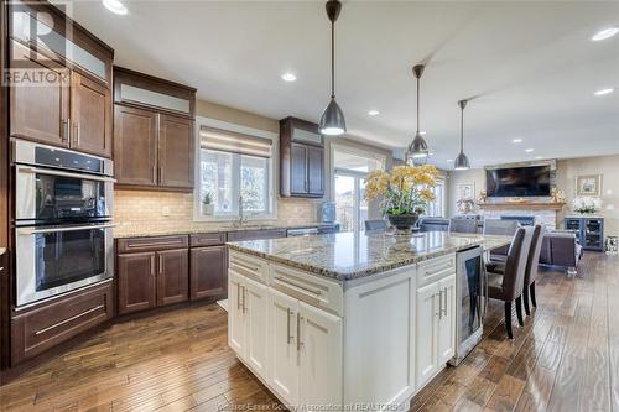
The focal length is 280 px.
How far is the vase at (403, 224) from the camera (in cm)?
291.4
